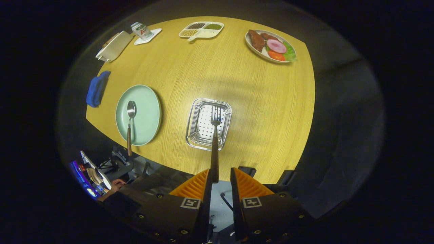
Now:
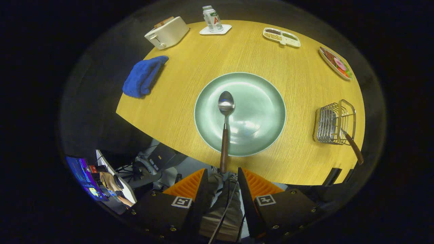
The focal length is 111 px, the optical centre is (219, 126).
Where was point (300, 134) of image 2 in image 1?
[181, 130]
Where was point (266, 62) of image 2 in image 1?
[164, 65]
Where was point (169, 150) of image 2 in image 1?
hidden
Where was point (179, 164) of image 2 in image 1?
hidden
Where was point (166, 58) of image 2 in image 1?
[109, 72]
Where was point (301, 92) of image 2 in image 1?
[187, 89]
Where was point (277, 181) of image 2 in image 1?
[170, 166]
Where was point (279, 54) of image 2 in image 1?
[182, 52]
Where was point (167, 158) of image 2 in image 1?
hidden
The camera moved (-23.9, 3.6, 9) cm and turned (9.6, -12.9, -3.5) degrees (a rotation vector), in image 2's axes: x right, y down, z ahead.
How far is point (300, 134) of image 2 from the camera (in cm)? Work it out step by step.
Match in image 1: (181, 130)
Lens distortion: too large to triangulate
Depth by eye ~ 21.9 cm
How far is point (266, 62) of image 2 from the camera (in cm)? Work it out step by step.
Match in image 1: (164, 65)
Lens distortion: too large to triangulate
Depth by eye ~ 25.9 cm
